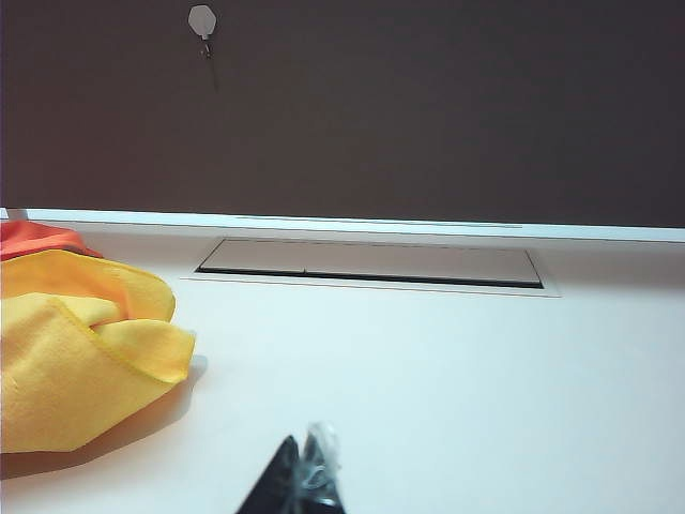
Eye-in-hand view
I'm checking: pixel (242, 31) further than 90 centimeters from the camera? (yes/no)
No
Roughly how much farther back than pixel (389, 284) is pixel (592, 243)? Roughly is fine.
9 centimeters
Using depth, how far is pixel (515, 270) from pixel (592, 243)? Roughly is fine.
13 centimeters
